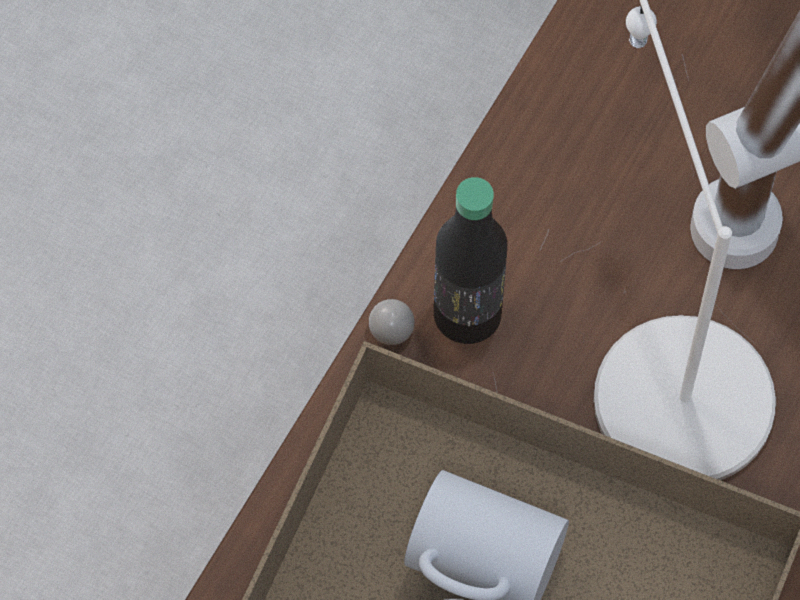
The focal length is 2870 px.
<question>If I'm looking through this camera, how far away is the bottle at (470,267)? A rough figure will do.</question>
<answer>238 cm</answer>
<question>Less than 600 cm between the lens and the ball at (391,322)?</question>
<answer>Yes</answer>
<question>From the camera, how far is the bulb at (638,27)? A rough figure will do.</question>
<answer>221 cm</answer>
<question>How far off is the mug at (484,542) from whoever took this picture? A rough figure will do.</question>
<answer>234 cm</answer>
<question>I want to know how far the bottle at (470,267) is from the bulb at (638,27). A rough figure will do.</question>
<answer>28 cm</answer>
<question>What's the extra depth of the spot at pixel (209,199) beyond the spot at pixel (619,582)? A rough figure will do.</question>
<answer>113 cm</answer>
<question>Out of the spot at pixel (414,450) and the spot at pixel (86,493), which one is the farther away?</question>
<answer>The spot at pixel (86,493)</answer>
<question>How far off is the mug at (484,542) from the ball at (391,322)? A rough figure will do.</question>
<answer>24 cm</answer>
